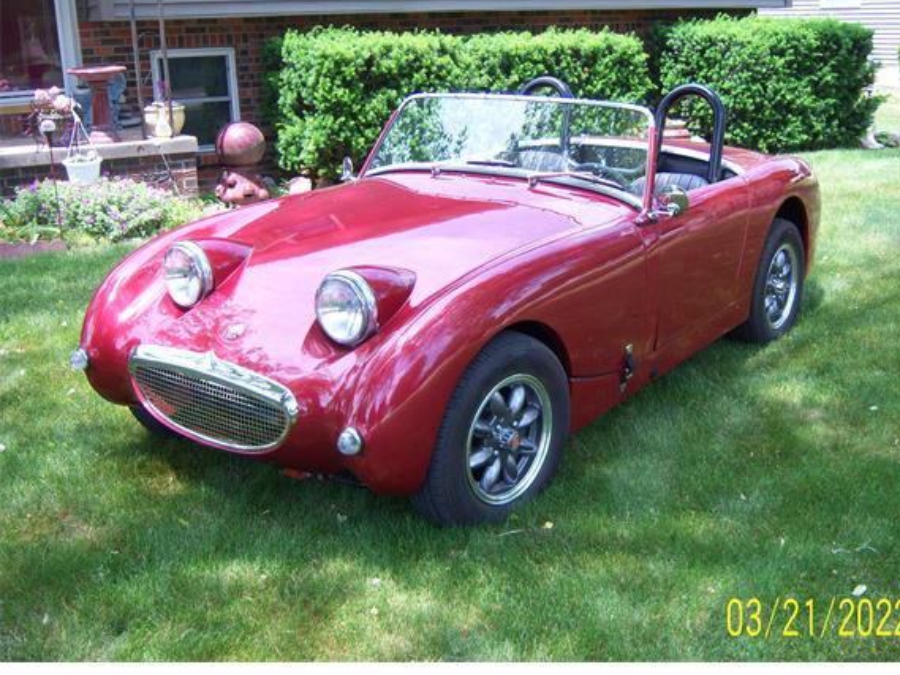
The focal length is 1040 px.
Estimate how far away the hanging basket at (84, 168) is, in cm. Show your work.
Edge pixels: (62, 163), (101, 163)
Physical size ~ 29.6 cm
Size in pixels = 101 - 62 = 39 px
Depth = focal length * physical size / size in pixels = 1040 * 29.6 / 39 = 789.3 cm
